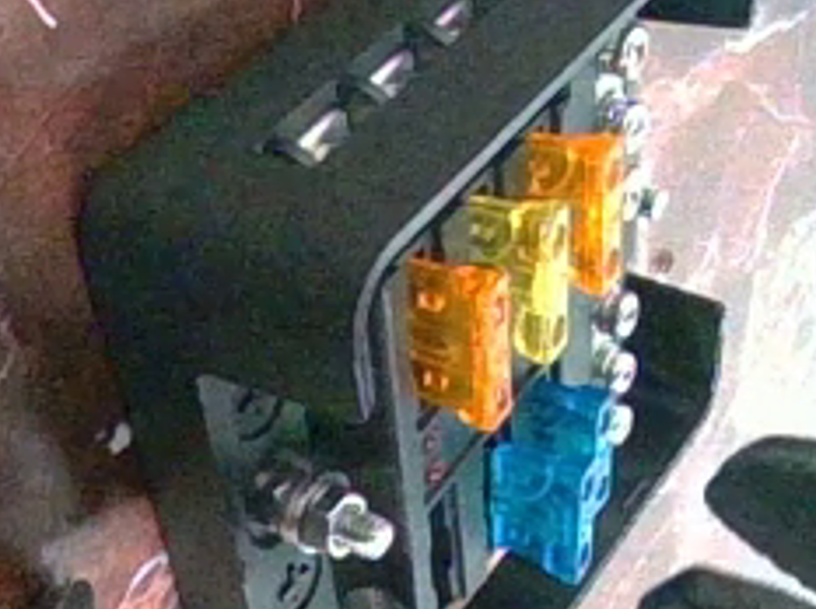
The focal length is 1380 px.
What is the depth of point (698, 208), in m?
0.277
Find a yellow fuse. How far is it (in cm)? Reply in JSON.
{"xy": [464, 302], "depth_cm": 13.5}
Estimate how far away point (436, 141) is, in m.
0.124
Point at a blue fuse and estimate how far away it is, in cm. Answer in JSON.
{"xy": [548, 495], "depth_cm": 16.9}
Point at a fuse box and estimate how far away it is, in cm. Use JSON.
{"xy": [408, 365], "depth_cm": 14.1}
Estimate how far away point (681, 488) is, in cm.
33.6
